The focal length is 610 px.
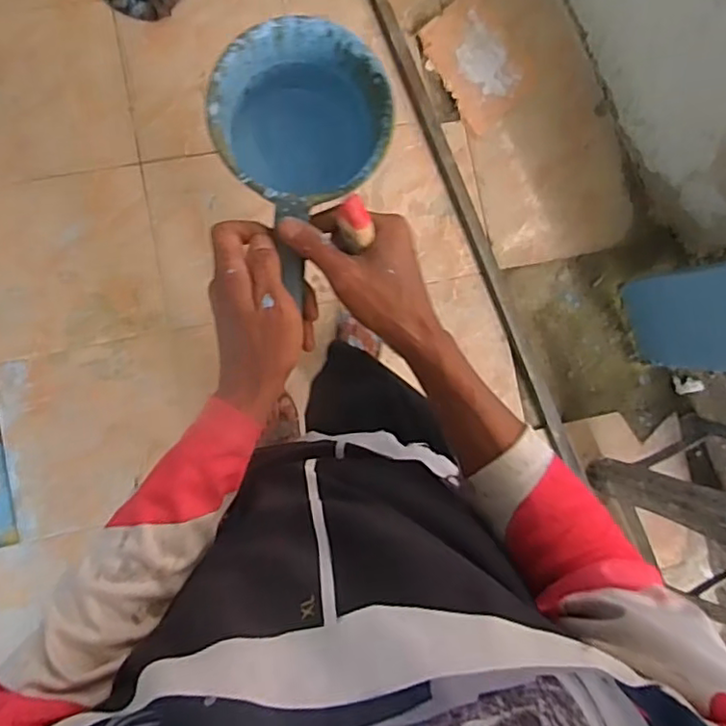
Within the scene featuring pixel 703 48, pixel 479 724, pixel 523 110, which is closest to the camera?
pixel 479 724

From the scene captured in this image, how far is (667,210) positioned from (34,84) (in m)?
1.56

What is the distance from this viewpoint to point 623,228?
1.59 m

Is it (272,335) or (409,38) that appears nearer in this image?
(272,335)

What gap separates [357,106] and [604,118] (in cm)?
125.2

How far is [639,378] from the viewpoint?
63.30 inches

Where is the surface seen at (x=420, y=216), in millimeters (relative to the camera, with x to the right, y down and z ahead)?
(141, -375, 1507)

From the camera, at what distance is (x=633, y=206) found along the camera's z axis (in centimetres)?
158.5

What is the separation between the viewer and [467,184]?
1499 millimetres

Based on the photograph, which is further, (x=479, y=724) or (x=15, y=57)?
(x=15, y=57)

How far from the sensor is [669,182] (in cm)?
151.7

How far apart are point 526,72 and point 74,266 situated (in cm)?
122.3

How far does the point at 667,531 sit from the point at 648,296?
23.96 inches

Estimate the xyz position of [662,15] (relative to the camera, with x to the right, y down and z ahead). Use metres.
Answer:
(0.623, -0.728, 1.232)

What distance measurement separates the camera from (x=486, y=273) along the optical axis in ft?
4.93

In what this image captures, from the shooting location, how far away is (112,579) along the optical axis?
0.40 m

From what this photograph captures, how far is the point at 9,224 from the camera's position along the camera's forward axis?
1.35 metres

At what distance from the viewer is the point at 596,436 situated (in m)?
1.60

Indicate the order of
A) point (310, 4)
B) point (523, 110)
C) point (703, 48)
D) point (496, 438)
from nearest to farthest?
point (496, 438)
point (703, 48)
point (310, 4)
point (523, 110)

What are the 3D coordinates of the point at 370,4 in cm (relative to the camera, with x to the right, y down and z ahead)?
(1.7, -88.6, 141.8)

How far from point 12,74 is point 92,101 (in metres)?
0.19

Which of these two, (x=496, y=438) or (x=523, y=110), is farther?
(x=523, y=110)

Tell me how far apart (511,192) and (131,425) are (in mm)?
1074
